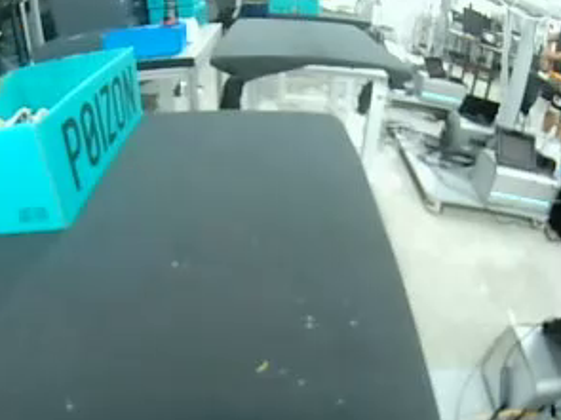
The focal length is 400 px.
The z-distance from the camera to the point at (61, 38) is 1.5 metres.
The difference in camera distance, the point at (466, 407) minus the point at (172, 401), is 0.7 metres.
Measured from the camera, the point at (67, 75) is 0.7 metres away.
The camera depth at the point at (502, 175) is 1.8 metres.
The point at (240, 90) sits 1.4 metres from the camera.
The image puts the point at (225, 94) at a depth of 1.4 metres.
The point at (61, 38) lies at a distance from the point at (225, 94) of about 0.8 metres.
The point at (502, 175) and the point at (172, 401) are 1.9 metres apart.
